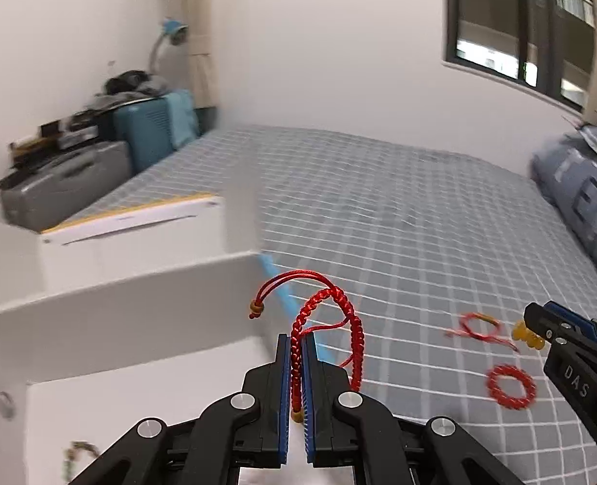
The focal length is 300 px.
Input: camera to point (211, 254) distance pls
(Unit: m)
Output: Around 0.475 m.
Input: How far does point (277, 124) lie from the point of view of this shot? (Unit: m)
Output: Around 1.217 m.
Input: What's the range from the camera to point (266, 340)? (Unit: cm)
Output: Around 32.8 cm.
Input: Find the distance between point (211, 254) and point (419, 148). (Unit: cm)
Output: Around 94.6 cm.
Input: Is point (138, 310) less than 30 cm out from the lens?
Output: Yes.
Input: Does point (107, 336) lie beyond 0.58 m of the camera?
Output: No.
